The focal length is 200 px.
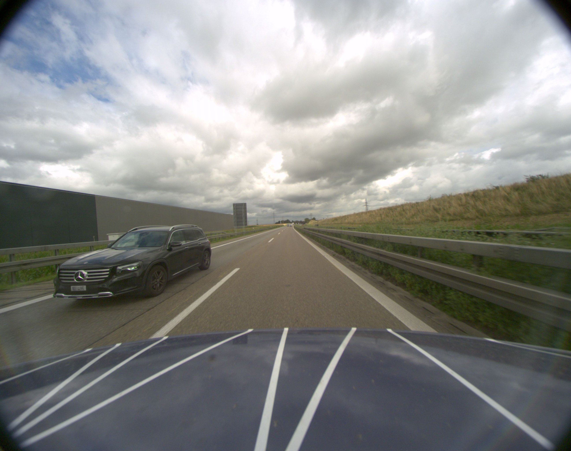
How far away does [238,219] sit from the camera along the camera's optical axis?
4977 cm

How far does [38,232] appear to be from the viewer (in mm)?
45436

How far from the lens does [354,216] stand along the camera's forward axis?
3043 inches

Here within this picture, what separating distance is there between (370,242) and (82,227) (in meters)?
76.3

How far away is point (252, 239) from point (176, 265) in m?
19.8

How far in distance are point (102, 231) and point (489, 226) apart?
87062 millimetres

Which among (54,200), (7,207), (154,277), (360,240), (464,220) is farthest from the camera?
(54,200)

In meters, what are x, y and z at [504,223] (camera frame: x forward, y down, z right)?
(20.97, -0.45, 22.79)

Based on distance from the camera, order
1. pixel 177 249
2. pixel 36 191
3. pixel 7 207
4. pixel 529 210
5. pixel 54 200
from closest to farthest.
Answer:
pixel 177 249 → pixel 529 210 → pixel 7 207 → pixel 36 191 → pixel 54 200

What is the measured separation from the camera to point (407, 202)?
50.2m

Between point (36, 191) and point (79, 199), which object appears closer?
point (36, 191)

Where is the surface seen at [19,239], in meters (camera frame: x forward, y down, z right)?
(42.14, 2.48, -56.25)

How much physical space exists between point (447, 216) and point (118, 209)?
88.4m

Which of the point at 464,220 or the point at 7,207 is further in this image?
the point at 7,207

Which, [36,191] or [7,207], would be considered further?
[36,191]

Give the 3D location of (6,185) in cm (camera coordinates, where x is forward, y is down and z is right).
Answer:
(4089, -862, -5719)

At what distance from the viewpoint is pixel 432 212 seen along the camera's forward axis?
1339 inches

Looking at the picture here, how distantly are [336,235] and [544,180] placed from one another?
27.2 meters

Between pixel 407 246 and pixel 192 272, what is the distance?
6092 mm

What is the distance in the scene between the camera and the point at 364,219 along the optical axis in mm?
62345

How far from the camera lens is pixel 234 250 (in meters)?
14.3

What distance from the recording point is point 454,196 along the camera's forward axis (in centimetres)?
3413

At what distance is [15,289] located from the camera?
6.33 meters
